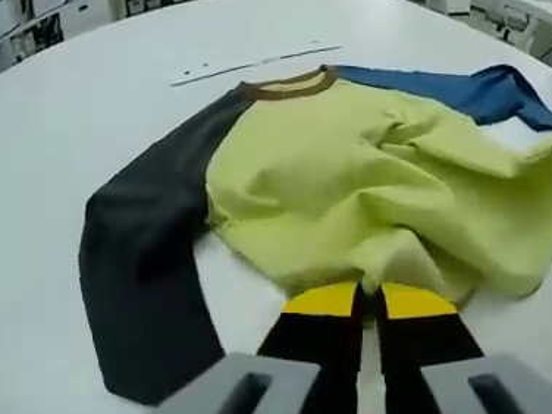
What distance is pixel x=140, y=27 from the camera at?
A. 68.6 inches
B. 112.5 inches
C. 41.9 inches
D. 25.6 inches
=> D. 25.6 inches
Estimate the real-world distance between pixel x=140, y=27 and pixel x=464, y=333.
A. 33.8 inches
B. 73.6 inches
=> A. 33.8 inches
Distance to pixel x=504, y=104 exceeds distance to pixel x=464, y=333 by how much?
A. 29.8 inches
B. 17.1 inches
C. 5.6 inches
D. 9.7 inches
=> D. 9.7 inches
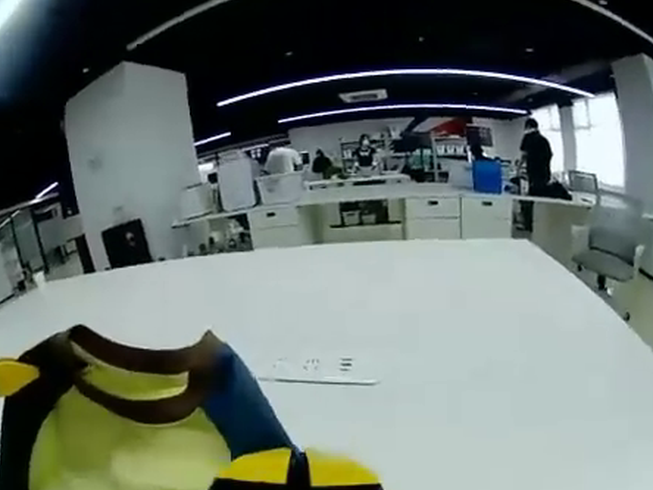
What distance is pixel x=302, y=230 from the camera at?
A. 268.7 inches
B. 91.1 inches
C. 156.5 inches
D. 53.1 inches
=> B. 91.1 inches
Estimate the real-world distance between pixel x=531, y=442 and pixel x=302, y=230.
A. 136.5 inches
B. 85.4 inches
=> B. 85.4 inches
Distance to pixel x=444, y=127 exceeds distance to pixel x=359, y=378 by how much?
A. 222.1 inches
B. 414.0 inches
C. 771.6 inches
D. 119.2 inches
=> A. 222.1 inches
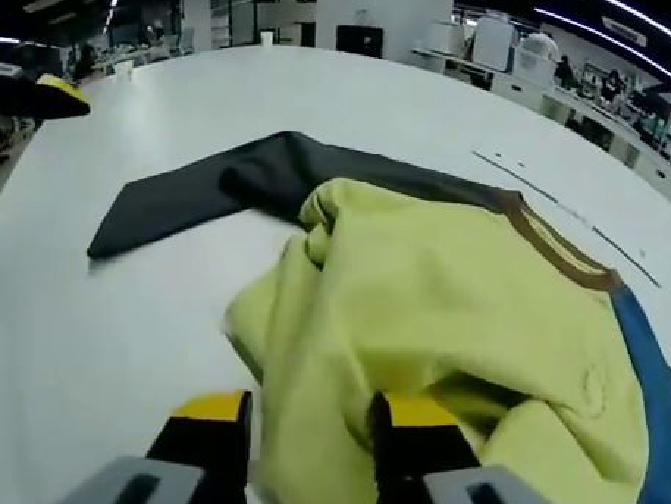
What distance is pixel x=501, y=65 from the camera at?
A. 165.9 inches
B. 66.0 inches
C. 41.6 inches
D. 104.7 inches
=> B. 66.0 inches
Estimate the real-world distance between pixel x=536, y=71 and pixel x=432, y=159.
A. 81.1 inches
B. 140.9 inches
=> A. 81.1 inches
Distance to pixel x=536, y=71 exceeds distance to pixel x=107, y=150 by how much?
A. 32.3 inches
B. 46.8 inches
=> B. 46.8 inches
